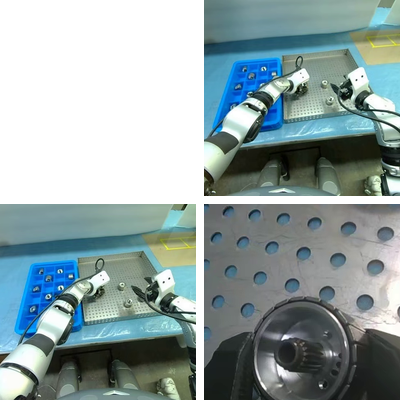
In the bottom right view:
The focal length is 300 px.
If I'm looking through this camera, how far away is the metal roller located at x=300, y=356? 8.8 centimetres
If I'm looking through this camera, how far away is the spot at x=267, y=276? 13.0 centimetres
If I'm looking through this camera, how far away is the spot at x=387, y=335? 10.4 centimetres
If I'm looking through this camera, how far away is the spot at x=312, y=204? 13.9 centimetres
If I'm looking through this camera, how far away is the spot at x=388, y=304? 11.4 centimetres
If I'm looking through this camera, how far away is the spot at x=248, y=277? 13.2 centimetres
